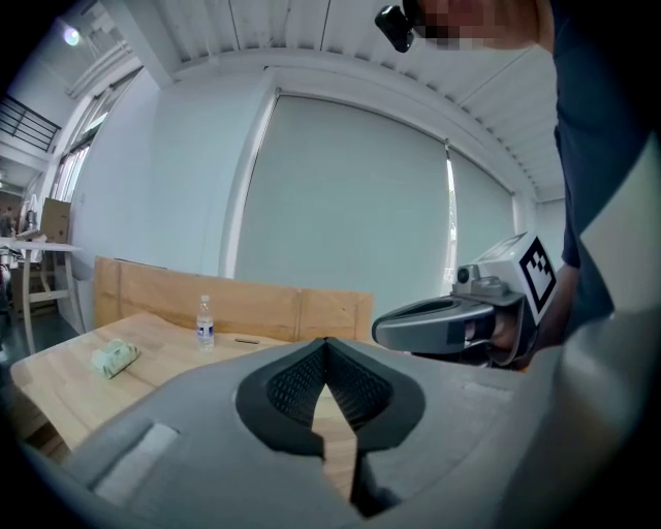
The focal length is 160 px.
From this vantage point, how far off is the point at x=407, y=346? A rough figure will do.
About 0.12 meters
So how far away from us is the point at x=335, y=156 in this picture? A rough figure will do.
About 1.06 meters
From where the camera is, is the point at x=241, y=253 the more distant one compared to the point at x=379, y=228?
No
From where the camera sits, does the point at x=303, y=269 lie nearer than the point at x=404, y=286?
Yes
